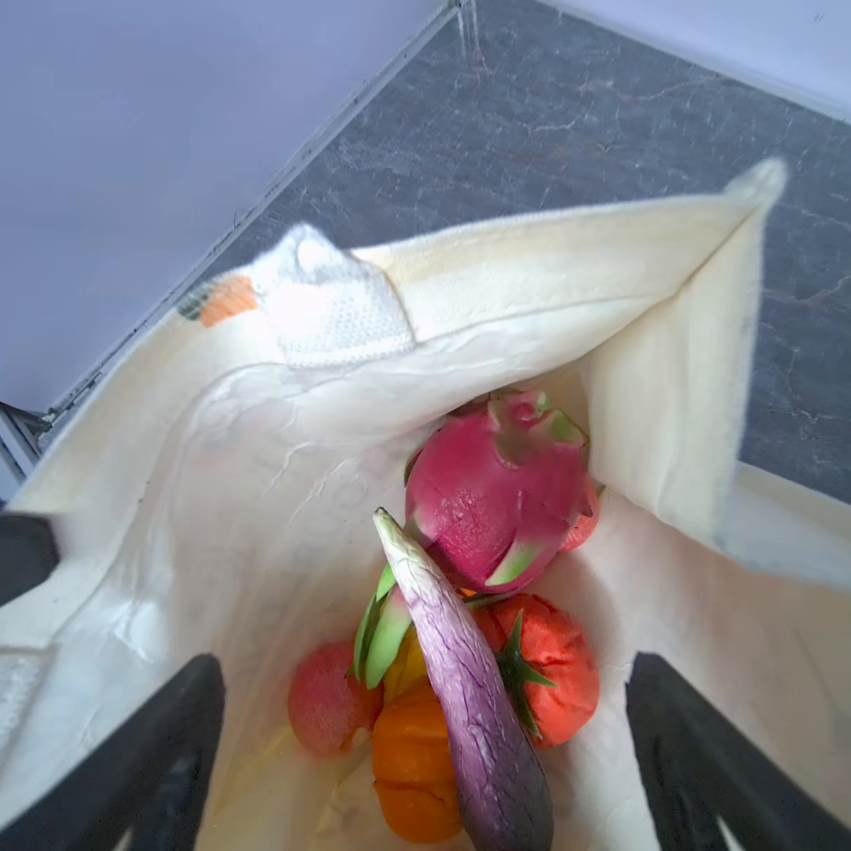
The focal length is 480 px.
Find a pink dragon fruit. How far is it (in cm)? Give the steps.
Pixel: (495, 502)
Edge pixels: (432, 554), (575, 425)
Span in the image = √((575 - 432)² + (554 - 425)²) = 193 px
Physical span ≈ 9.3 cm
Depth = focal length × physical span / span in the image = 480 × 9.3 / 193 = 23.1 cm
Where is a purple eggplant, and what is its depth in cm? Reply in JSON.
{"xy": [473, 700], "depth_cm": 21.6}
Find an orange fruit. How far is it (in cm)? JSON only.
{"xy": [414, 766], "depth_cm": 24.0}
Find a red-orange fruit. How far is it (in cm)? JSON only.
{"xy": [554, 663], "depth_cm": 24.4}
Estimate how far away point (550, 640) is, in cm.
24.7
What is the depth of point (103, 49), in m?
0.39
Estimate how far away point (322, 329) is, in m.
0.13
